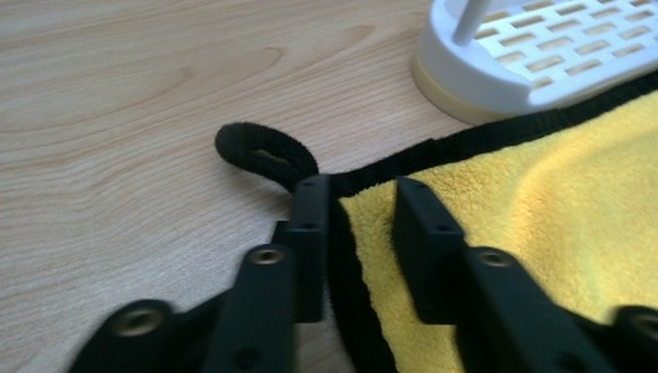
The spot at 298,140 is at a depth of 5 in.
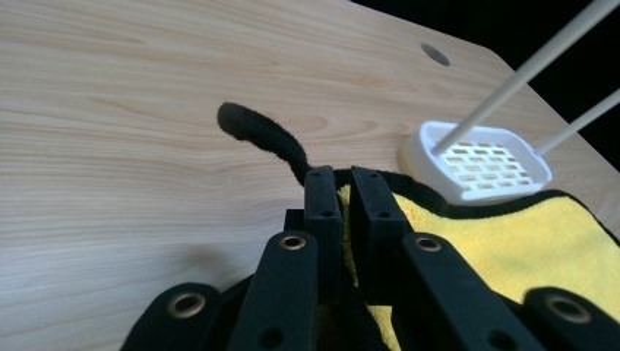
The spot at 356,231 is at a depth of 4 in.
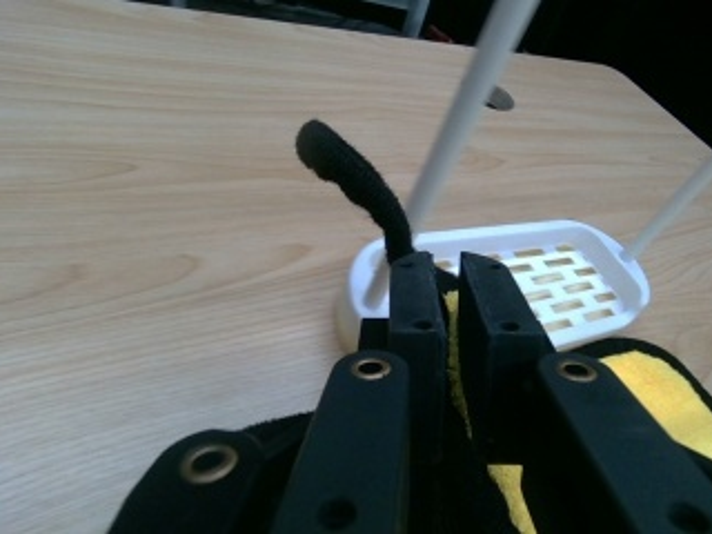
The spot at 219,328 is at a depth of 8 in.
